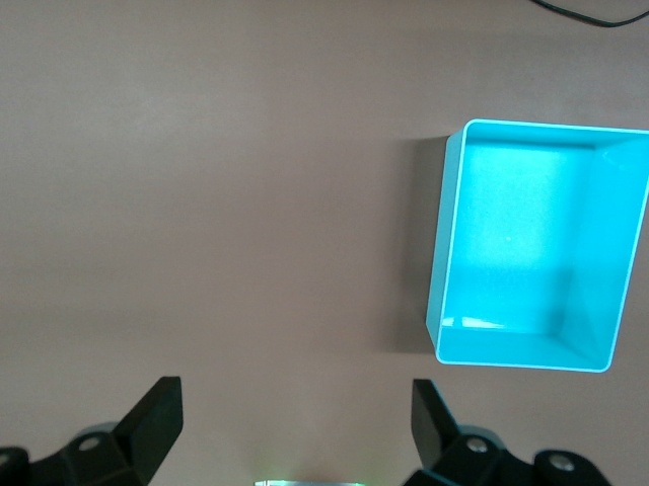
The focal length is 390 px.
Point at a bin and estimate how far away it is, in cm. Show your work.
Pixel: (441, 263)
Endpoints: (529, 367), (546, 124)
Size in the image = sqrt((546 - 529)^2 + (367 - 124)^2) = 244 px
True size ≈ 32.5 cm
Depth = focal length * true size / size in the image = 390 * 32.5 / 244 = 51.9 cm
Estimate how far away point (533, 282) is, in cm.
61.0
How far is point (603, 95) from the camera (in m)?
0.56
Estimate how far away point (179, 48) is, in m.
0.55
